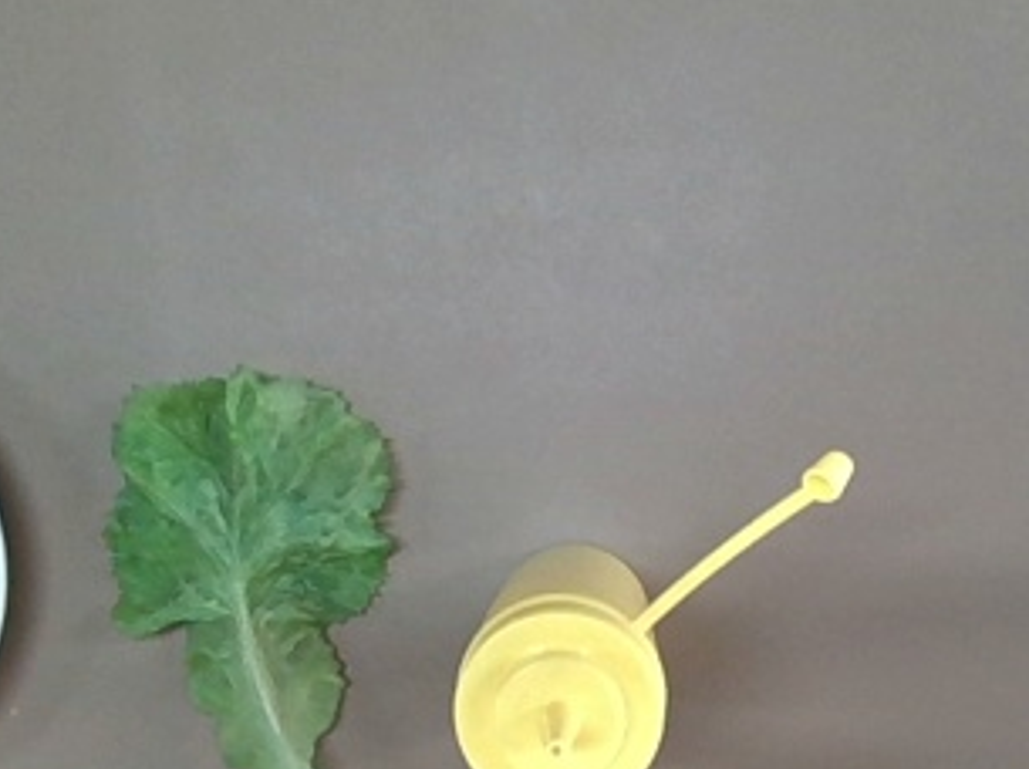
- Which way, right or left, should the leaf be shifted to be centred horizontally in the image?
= right
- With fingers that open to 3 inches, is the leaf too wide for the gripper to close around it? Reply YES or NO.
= YES
